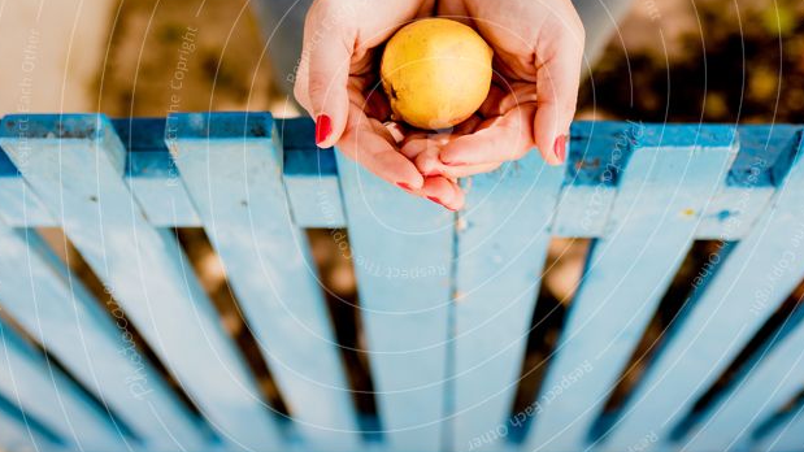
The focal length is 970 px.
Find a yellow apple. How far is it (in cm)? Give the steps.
Position in the image: (435, 73)
Edge pixels: (391, 109), (481, 37)
Apparent size = √((481 - 391)² + (109 - 37)²) = 115 px
Actual size ≈ 6.7 cm
Distance = focal length × actual size / apparent size = 970 × 6.7 / 115 = 56.5 cm
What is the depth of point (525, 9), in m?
0.565
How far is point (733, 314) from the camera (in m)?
0.644
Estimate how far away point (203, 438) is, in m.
0.788
